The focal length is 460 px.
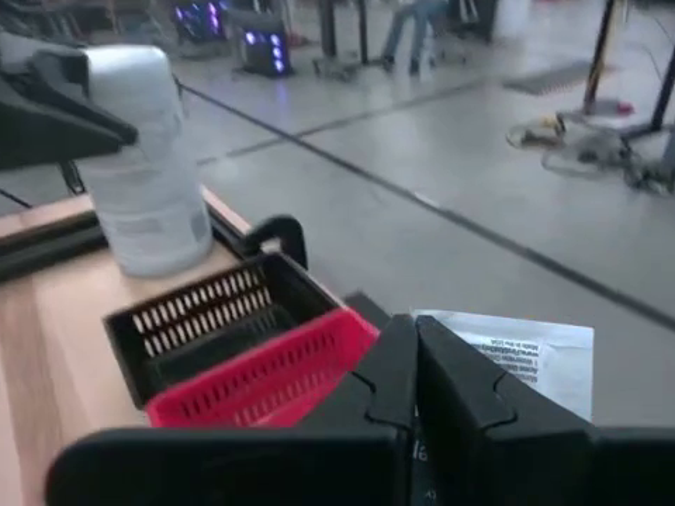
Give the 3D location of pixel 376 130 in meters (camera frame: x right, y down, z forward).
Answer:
(0.287, -0.896, 3.329)

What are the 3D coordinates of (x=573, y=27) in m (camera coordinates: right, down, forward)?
(2.468, -2.365, 4.598)

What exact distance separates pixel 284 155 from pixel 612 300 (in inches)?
83.74

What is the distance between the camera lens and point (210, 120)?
375.6 centimetres

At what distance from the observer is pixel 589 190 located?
94.09 inches

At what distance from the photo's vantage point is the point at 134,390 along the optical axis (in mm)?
308

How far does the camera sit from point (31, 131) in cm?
26.7

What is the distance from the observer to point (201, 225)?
51.4 cm

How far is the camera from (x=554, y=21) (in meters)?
4.787

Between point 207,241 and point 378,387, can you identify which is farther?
point 207,241

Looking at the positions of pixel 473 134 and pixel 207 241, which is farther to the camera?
pixel 473 134

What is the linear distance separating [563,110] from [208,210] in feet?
11.516

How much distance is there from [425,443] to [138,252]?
456 millimetres

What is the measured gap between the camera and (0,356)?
0.420 m

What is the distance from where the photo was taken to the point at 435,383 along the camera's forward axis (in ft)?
0.262

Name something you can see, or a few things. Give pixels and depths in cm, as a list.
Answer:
- black bin (201, 323): 41.1 cm

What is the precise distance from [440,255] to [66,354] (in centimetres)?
171.4

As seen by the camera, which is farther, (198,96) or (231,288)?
(198,96)
